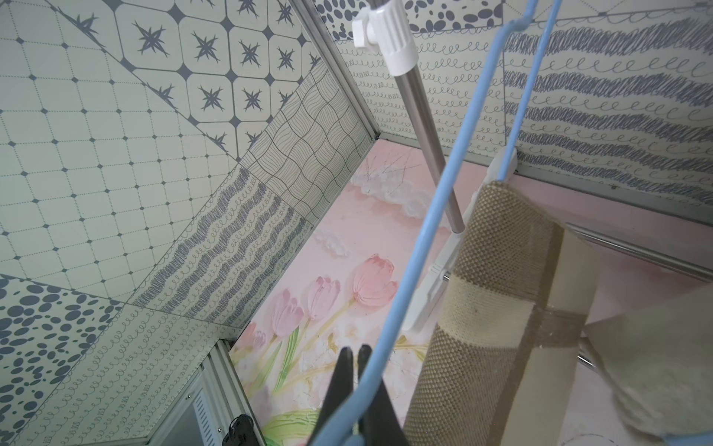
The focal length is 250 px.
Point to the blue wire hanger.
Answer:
(443, 193)

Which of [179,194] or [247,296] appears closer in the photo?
[179,194]

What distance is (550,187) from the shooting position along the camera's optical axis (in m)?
0.463

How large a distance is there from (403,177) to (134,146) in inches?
21.77

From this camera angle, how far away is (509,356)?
0.167 metres

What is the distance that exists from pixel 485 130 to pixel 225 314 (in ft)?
2.518

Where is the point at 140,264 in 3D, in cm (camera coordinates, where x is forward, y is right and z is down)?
(50.8, -43.2, 8.7)

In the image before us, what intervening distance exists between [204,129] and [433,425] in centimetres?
56.7

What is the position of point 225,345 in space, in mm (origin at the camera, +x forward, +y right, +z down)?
(694, -355, 327)

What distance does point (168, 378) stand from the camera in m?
0.642

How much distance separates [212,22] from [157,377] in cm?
75.5

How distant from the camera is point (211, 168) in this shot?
0.532 meters

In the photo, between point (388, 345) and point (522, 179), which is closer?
point (388, 345)

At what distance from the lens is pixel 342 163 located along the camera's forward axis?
0.778 meters

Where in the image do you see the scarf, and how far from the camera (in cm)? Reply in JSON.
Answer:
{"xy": [501, 270], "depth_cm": 14.7}

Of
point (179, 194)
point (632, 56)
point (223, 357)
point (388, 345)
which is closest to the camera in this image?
point (388, 345)

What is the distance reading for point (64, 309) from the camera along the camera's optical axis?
1.485 feet

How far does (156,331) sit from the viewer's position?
0.577 meters

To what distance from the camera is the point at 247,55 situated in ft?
1.662
